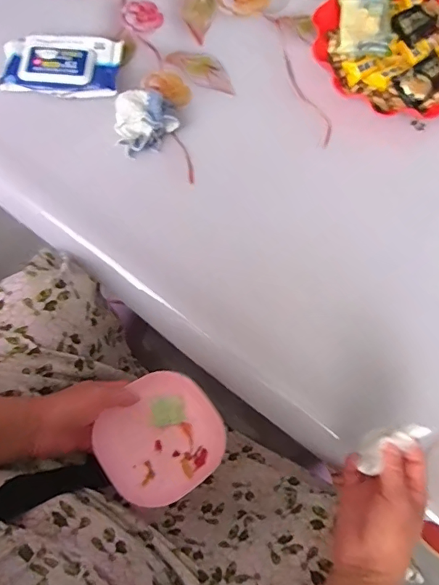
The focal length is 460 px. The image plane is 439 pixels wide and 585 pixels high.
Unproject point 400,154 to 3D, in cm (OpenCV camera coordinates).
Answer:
(23.8, -18.2, 60.6)

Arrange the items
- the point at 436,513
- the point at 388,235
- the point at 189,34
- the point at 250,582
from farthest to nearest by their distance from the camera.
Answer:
1. the point at 189,34
2. the point at 388,235
3. the point at 436,513
4. the point at 250,582

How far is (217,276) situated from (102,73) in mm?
318

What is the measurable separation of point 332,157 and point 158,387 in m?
0.374

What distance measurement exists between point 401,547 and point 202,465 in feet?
0.677

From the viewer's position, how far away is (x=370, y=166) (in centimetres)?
60.6

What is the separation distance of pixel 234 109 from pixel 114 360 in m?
0.373

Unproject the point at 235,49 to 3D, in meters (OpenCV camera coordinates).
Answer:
(0.022, -0.338, 0.642)

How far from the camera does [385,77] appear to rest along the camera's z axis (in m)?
0.618

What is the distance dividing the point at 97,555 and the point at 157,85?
1.852 ft

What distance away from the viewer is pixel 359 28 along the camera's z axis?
620 mm

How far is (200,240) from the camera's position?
0.692 metres

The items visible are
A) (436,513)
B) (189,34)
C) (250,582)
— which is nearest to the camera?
(250,582)

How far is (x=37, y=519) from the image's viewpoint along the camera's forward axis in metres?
0.379

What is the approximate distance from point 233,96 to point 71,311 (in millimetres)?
356

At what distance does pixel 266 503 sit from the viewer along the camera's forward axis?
55.1 cm

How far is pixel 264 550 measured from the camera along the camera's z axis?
0.472 m

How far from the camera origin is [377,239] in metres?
0.603

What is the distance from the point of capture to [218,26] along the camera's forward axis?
0.658 meters

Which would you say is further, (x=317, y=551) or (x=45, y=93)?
(x=45, y=93)

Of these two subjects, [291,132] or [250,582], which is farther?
[291,132]

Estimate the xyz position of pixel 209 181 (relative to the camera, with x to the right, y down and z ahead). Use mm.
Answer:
(-14, -157, 656)

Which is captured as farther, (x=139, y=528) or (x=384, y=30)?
(x=384, y=30)
